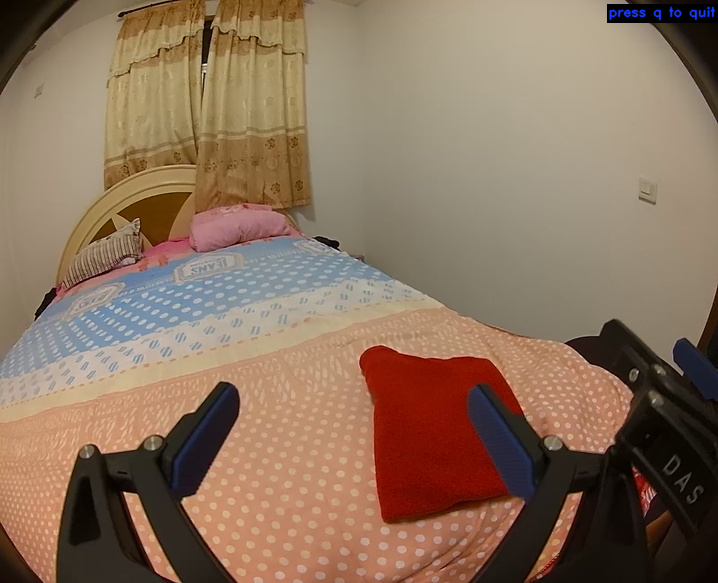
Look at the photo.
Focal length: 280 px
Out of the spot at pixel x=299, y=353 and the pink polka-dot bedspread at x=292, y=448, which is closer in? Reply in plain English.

The pink polka-dot bedspread at x=292, y=448 is nearer.

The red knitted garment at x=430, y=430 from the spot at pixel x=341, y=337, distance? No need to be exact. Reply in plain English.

~30 centimetres

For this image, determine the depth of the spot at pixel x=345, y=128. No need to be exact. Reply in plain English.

It's about 185 centimetres away.

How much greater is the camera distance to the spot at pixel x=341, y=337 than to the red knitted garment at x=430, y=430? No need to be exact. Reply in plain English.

By about 27 centimetres.

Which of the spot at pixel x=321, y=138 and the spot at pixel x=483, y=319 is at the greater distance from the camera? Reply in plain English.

It's the spot at pixel x=321, y=138.

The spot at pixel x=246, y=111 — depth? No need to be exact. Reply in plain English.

The depth is 141 centimetres.

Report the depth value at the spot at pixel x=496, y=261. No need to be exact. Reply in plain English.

I'd estimate 129 centimetres.

